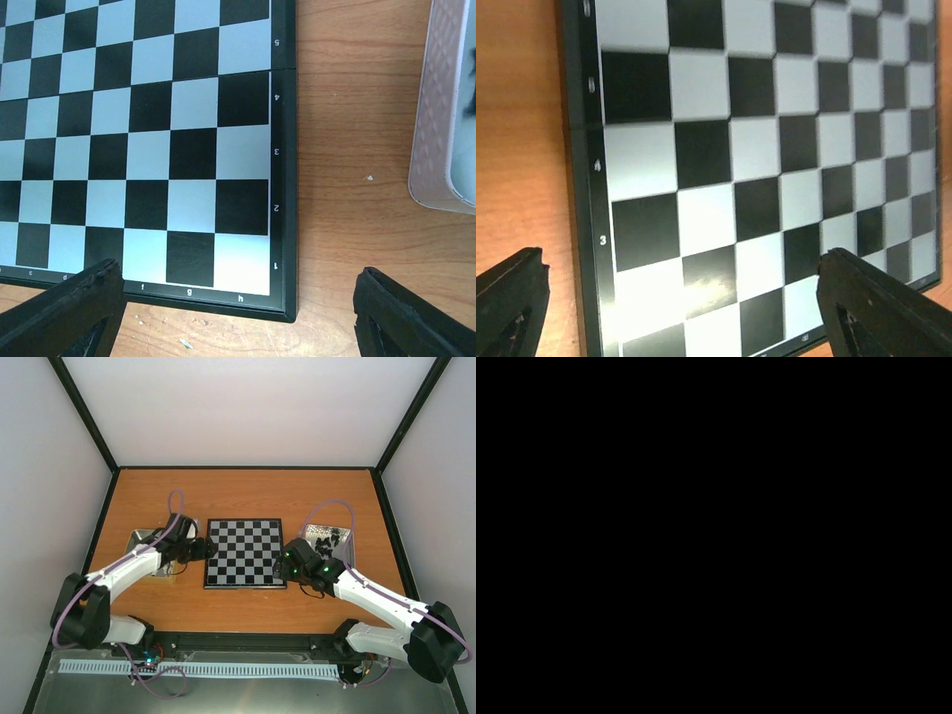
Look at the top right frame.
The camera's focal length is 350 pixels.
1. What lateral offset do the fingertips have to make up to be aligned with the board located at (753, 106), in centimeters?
3.7 cm to the right
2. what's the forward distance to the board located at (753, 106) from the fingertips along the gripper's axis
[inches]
Roughly 4.0 in
